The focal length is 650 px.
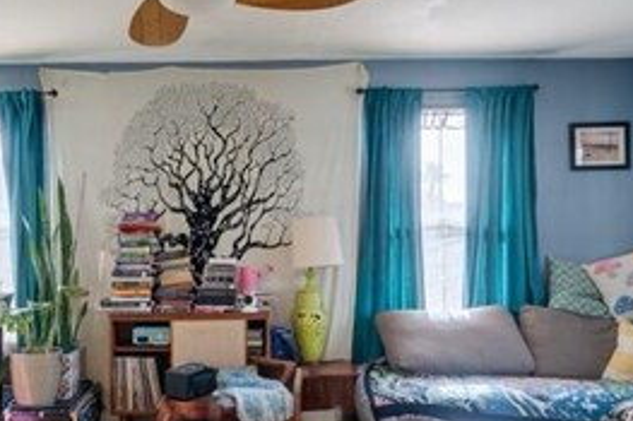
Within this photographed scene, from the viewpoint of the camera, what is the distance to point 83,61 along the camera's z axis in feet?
13.9

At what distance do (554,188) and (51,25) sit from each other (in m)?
3.40

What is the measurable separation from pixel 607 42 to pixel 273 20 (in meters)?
2.14

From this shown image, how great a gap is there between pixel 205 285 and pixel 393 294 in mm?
1275

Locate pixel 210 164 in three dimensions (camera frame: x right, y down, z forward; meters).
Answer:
(-0.73, -0.30, 4.29)

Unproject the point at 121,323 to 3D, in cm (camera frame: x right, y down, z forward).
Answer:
(-122, 70, 384)

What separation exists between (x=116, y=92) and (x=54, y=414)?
2125mm

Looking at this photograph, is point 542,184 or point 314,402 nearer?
point 314,402

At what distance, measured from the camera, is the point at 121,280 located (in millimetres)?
3908

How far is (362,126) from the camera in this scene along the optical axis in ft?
14.6

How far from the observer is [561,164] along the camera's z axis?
4.73 meters

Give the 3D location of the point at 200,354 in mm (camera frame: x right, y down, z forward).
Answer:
(-700, 855, 3743)

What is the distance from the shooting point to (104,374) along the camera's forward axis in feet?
13.5

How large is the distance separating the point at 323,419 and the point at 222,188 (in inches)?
63.5

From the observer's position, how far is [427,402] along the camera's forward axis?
364cm

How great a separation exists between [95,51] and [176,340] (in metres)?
1.93

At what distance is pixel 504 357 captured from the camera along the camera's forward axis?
415cm

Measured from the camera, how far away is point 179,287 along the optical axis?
3.96 m

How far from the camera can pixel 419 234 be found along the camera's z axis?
4489 millimetres
